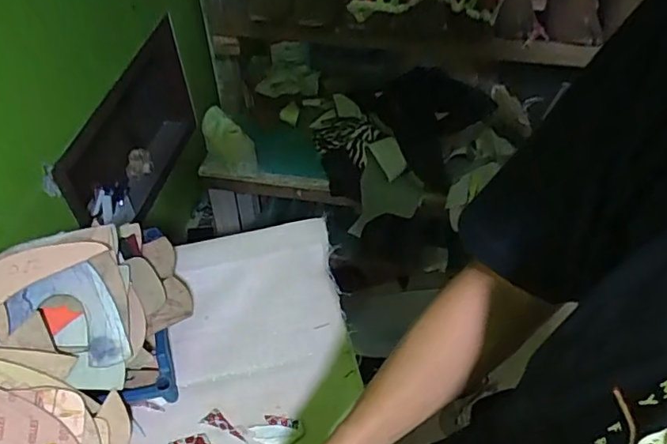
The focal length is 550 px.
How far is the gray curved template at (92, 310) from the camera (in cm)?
68.0
